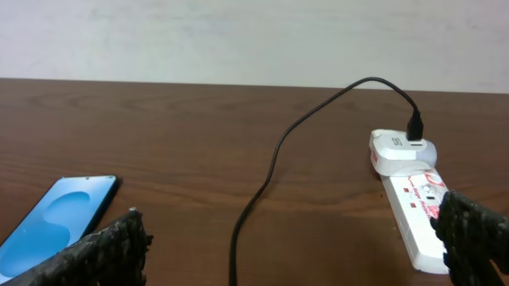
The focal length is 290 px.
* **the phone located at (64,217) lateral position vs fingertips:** left by 23.2 centimeters
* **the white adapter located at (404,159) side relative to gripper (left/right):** right
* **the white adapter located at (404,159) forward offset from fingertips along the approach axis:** 20.7 centimeters
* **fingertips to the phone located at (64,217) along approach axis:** 16.5 centimeters
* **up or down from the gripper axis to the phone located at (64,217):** down
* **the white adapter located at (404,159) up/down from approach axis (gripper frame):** down by 10.1 centimeters
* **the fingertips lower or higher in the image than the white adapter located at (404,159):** lower
